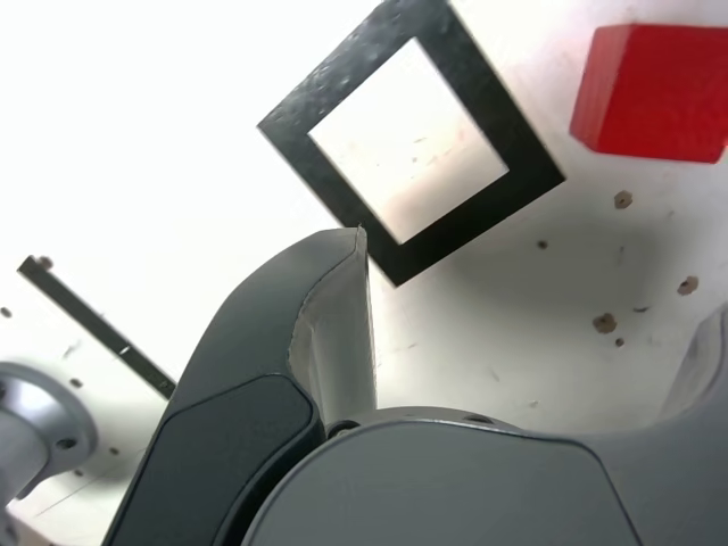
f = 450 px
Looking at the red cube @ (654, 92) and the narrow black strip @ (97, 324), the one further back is the narrow black strip.
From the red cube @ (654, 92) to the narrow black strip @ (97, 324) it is 32 centimetres.
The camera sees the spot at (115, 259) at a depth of 26 centimetres.
